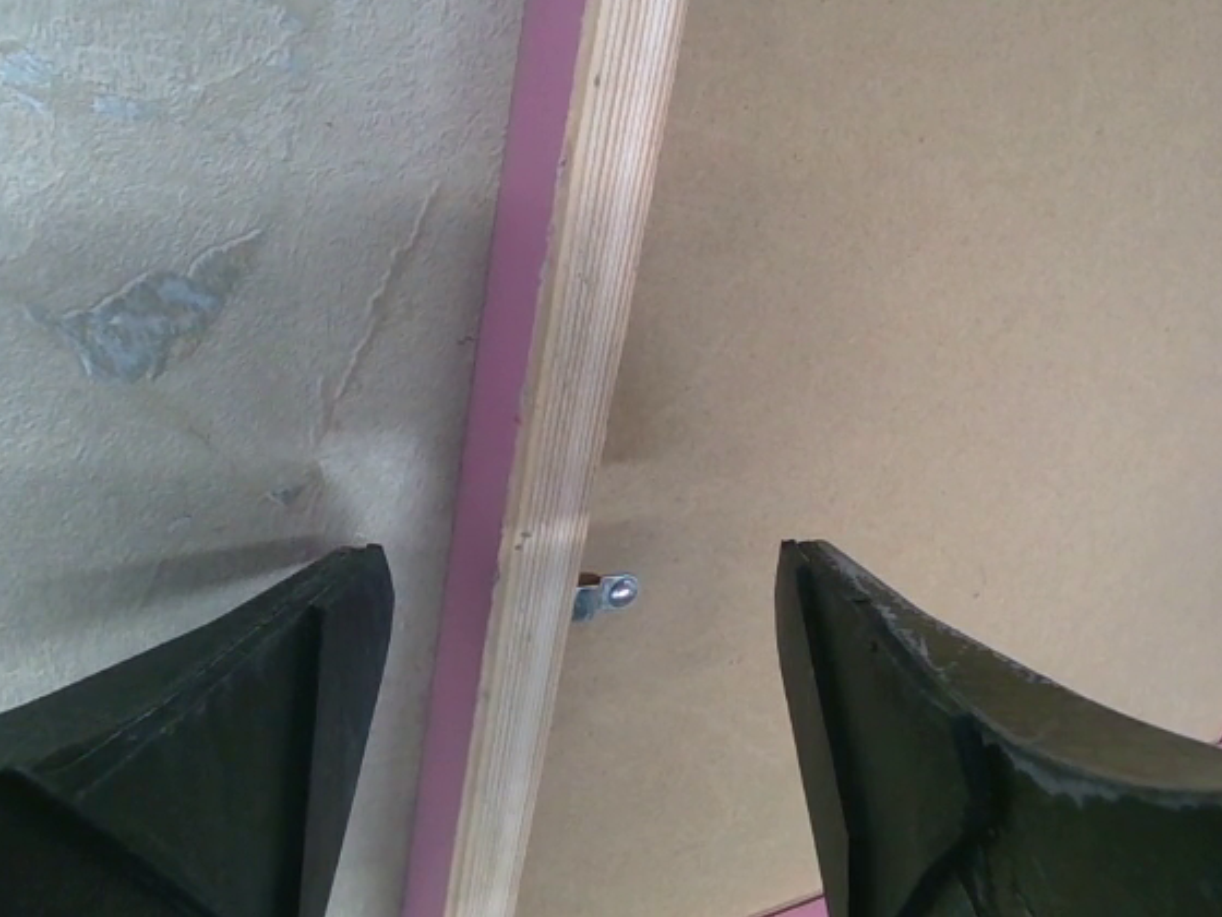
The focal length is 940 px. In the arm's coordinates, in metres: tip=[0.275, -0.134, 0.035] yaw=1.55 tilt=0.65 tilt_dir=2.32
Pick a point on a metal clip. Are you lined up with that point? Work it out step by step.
Metal clip: at (603, 592)
Going straight down, the gripper lands at: (559, 535)
Offset right in the image ≈ 0.014 m
Offset up in the image ≈ -0.024 m
Image right, in the arm's axes = (cos(yaw), sin(yaw)) = (cos(1.55), sin(1.55)) = (0.021, 1.000)
Image up, in the arm's axes = (-sin(yaw), cos(yaw)) = (-1.000, 0.021)
Move = offset right · image right + offset up · image up = 0.014 · (0.021, 1.000) + (-0.024) · (-1.000, 0.021) = (0.024, 0.013) m
New position = tip + move = (0.275, -0.134) + (0.024, 0.013) = (0.299, -0.121) m
Distance to move = √(0.024² + 0.013²) = 0.027 m
Lined up (within 0.02 m)? 0.027 ≥ 0.02, so no
